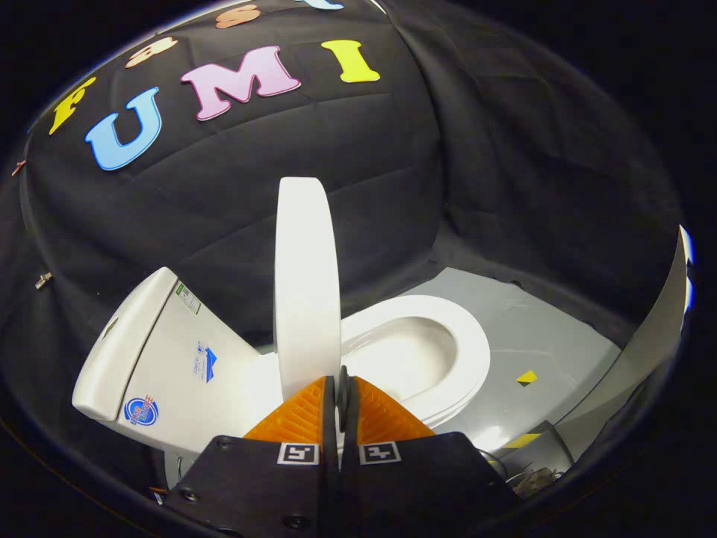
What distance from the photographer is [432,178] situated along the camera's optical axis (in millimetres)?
959

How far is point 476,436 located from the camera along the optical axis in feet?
1.551

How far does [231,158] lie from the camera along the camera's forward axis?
1.982ft

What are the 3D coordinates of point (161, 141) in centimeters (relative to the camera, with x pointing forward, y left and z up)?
(46.5, 59.6, 47.3)

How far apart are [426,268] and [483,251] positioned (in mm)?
317

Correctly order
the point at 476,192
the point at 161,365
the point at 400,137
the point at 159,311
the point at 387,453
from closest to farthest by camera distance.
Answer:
the point at 387,453 < the point at 161,365 < the point at 159,311 < the point at 400,137 < the point at 476,192

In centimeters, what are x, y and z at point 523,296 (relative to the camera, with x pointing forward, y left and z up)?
(84.9, -69.0, -12.0)

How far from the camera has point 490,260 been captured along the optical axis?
1.072 m

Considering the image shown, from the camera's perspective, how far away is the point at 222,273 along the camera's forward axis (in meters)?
0.783

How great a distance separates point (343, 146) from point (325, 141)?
0.066 meters

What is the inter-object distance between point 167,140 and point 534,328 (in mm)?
1453

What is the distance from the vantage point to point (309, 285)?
0.132 meters

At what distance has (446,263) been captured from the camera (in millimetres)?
1225

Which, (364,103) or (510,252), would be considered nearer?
(364,103)

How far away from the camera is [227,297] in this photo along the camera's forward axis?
0.835 m

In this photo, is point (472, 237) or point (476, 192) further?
point (472, 237)

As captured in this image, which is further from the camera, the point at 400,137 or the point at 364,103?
the point at 400,137

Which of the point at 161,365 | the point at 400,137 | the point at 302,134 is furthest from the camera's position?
the point at 400,137

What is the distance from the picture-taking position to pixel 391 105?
71.0 cm

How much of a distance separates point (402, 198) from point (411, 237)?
0.734 feet

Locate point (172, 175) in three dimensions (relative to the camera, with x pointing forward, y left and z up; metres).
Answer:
(0.540, 0.562, 0.345)

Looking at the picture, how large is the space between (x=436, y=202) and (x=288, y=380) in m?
1.087

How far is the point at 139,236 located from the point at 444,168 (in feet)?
4.052
